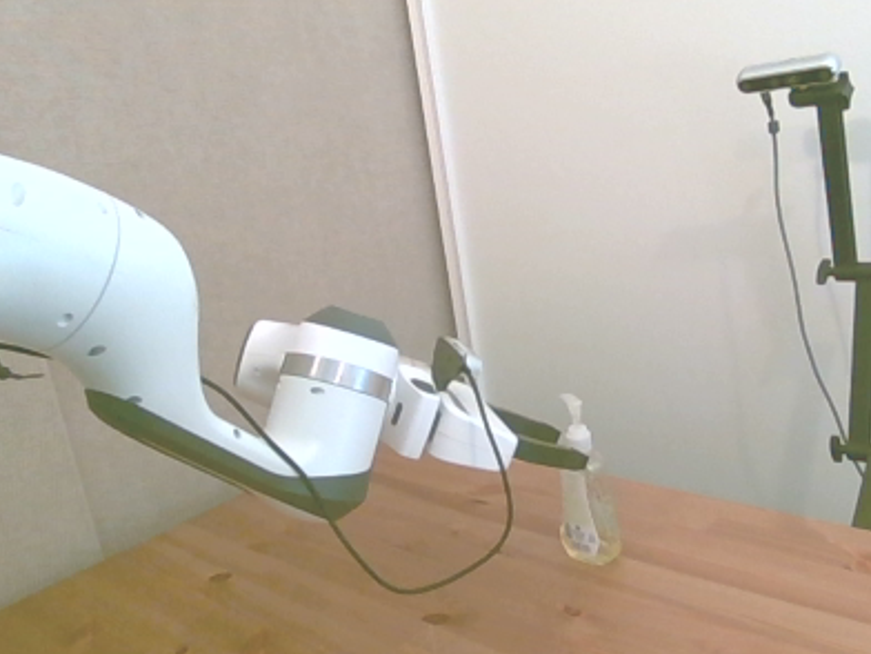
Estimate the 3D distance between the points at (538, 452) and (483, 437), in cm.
8.8
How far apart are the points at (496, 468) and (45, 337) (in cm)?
40.2
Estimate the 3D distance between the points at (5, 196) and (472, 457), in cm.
43.7
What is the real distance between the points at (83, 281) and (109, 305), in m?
0.022
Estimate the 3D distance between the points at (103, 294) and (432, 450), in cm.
34.6
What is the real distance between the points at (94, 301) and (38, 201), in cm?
6.6
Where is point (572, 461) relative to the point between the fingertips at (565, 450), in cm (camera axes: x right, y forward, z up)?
0.4, -4.9, -0.5
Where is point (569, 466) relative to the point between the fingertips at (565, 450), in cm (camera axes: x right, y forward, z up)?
0.1, -4.9, -0.9
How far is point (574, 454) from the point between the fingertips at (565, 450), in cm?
5.0
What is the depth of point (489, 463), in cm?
80.6
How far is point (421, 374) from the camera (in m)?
0.843
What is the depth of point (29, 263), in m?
0.508
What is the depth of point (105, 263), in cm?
53.9
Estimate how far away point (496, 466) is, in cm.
80.8
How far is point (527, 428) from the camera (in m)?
0.961
